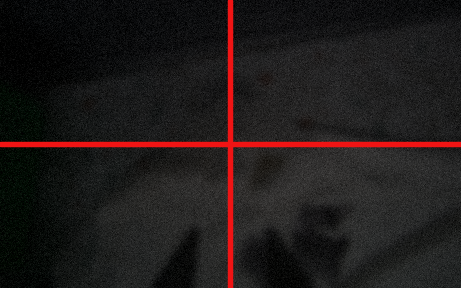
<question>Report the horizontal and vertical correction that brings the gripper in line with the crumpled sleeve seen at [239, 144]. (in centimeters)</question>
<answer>Right: 1.0 cm / up: 1.8 cm.</answer>
